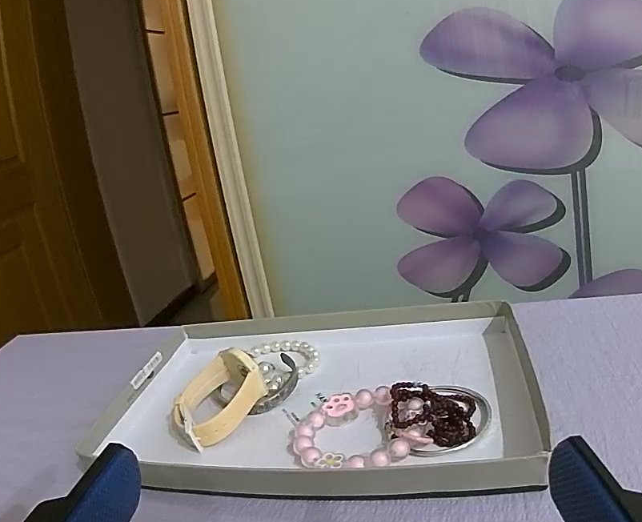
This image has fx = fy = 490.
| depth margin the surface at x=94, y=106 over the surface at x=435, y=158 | 1233 millimeters |
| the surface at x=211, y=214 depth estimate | 816 millimeters |
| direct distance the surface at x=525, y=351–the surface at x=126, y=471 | 285 millimeters |
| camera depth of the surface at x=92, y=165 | 1827 millimeters |
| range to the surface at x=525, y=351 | 312 millimeters |
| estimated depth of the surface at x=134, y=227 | 2254 millimeters |
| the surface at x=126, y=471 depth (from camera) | 94 millimeters |
